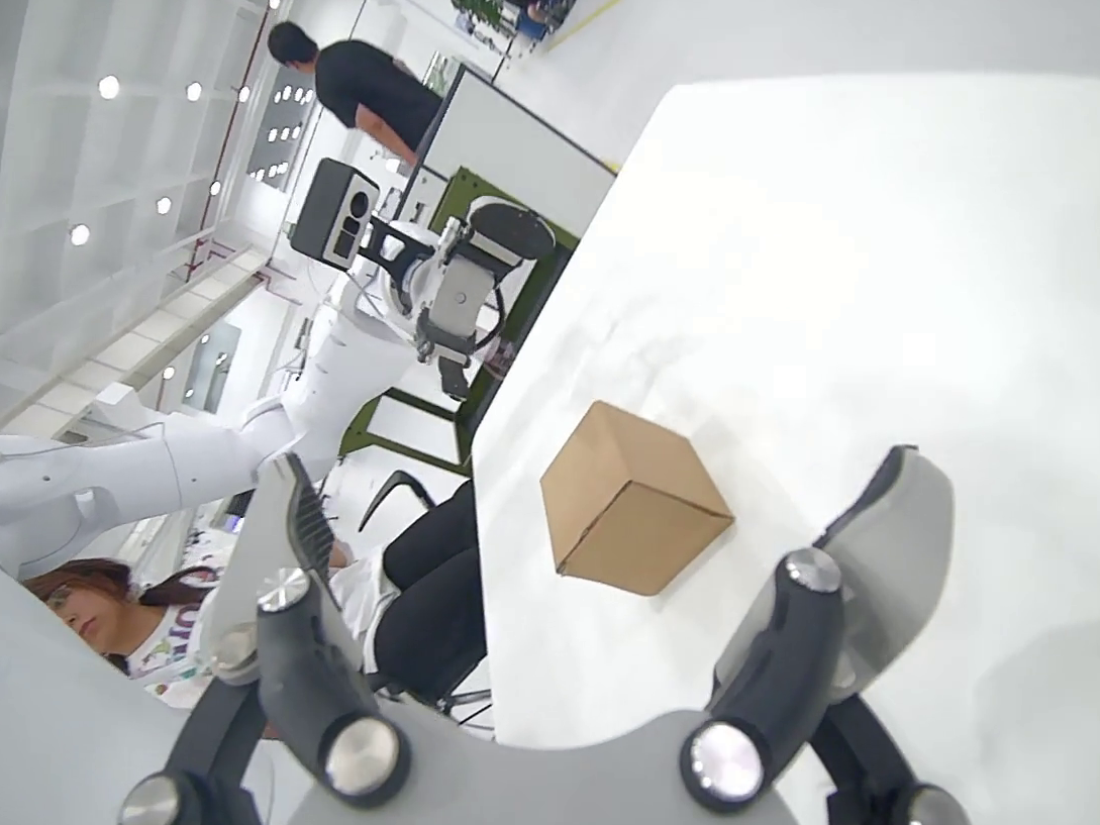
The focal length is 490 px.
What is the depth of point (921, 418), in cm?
21.8
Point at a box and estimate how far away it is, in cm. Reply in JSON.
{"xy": [631, 500], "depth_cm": 27.0}
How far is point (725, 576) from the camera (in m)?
0.284
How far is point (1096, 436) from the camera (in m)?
0.159
